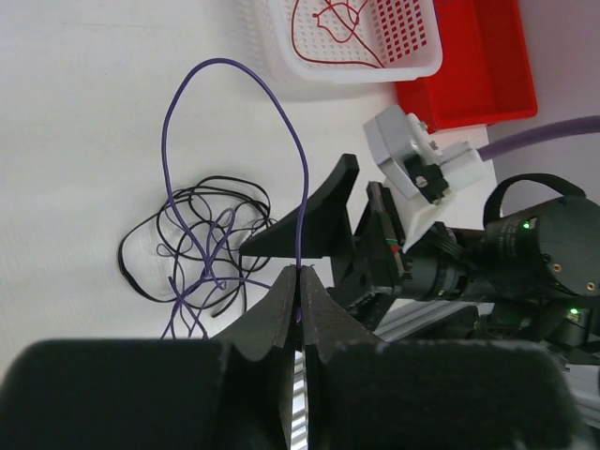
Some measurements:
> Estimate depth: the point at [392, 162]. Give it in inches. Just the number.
7.9
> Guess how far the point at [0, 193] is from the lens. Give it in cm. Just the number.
36.1
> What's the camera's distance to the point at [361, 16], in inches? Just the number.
23.0
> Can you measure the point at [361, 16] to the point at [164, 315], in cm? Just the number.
53.4
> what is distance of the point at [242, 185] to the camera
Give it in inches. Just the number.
19.0
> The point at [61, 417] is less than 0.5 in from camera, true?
no
